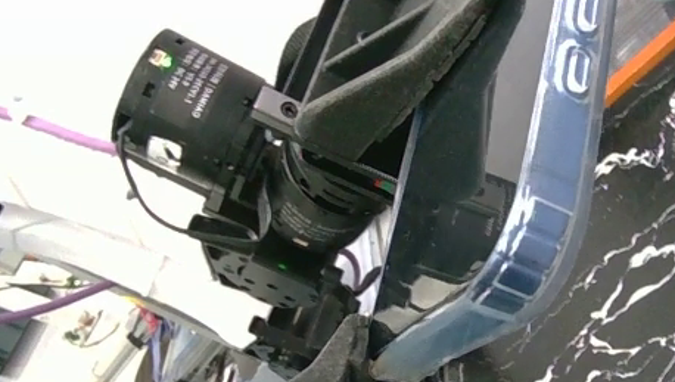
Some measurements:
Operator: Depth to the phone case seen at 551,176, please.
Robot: 8.6 cm
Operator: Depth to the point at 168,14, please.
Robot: 70.2 cm
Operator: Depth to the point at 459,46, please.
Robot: 14.6 cm
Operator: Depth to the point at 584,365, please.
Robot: 38.5 cm
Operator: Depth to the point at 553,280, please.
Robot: 8.3 cm
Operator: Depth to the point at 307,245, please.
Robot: 32.0 cm
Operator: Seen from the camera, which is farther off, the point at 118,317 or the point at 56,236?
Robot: The point at 118,317
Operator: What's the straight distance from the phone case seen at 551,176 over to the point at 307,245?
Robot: 24.0 cm
